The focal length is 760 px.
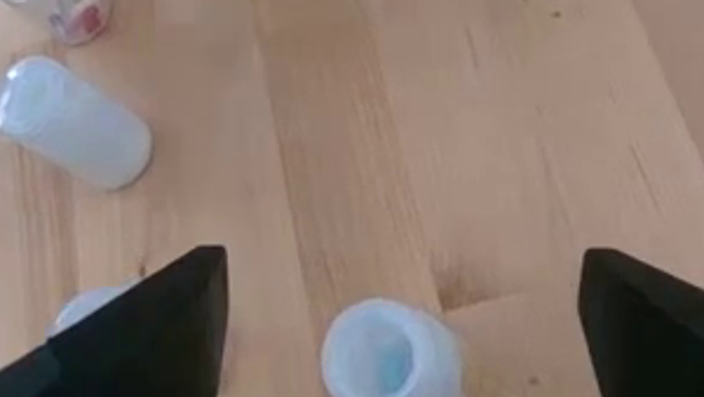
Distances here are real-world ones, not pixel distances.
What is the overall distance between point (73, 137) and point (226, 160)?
5.9 cm

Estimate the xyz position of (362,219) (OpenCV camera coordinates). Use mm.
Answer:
(4, 7, 280)

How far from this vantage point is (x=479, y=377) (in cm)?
25.1

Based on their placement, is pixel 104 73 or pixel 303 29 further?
pixel 104 73

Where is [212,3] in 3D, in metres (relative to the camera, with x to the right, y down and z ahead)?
(-0.062, -0.086, 0.331)

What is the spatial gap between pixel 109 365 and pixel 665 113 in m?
0.23

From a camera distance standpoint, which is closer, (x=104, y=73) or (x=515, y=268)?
(x=515, y=268)

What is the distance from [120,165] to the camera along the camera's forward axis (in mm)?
305

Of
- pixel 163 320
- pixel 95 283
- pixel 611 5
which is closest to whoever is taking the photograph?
pixel 163 320

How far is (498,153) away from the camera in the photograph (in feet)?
0.89

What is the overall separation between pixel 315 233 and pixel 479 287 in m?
0.06

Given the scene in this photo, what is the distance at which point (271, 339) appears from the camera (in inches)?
10.92

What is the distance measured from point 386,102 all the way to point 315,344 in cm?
9.3

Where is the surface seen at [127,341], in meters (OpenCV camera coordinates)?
(-0.021, 0.014, 0.074)

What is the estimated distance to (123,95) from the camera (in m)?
0.33

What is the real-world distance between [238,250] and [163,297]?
20.8cm

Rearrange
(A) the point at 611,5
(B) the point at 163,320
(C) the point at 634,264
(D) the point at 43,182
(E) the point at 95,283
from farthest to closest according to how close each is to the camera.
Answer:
(D) the point at 43,182, (E) the point at 95,283, (A) the point at 611,5, (C) the point at 634,264, (B) the point at 163,320

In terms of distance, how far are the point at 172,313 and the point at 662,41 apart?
23.2 cm

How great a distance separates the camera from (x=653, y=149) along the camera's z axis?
0.833ft

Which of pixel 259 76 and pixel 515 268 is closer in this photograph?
pixel 515 268

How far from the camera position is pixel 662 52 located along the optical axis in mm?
262

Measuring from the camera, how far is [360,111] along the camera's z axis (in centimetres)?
29.2

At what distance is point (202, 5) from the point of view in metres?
0.33
